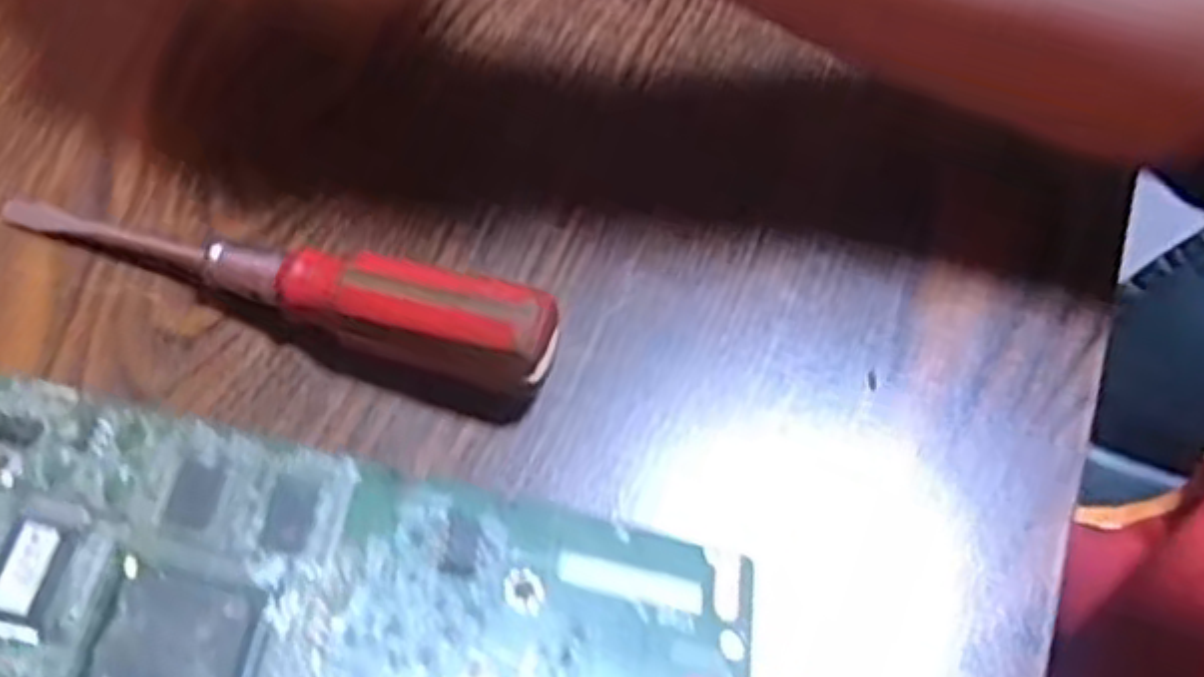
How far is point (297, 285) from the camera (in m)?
0.270
